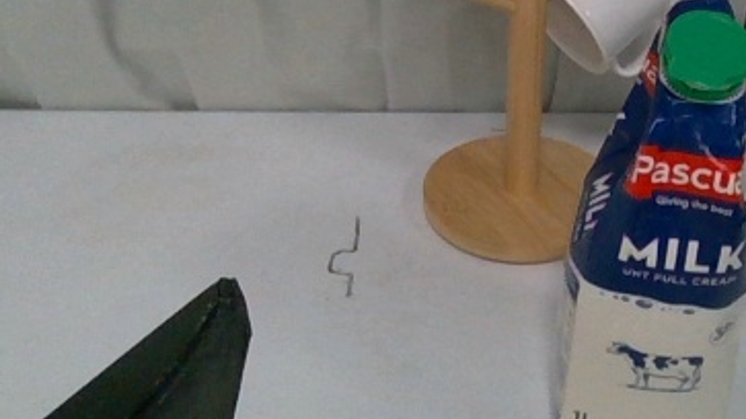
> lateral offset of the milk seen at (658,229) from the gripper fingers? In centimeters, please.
right by 5.0 cm
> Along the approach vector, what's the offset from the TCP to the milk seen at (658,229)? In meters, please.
approximately 0.156 m
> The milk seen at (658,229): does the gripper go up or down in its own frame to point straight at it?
down
